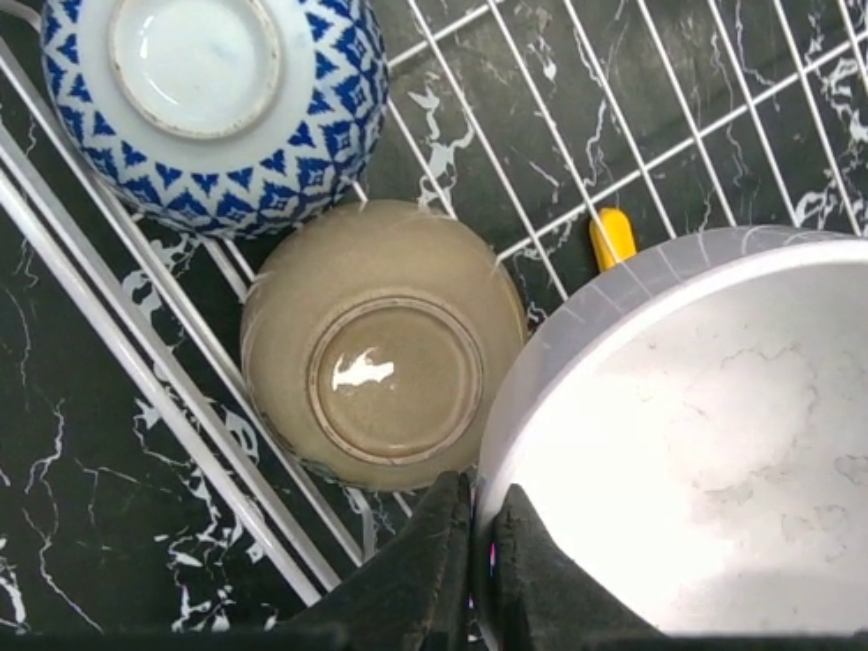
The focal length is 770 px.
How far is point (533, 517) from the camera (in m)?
0.114
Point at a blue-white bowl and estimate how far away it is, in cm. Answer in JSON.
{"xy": [214, 60], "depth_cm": 22.2}
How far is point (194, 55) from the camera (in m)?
0.221
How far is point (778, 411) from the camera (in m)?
0.168
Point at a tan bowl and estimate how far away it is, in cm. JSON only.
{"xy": [385, 330], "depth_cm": 24.9}
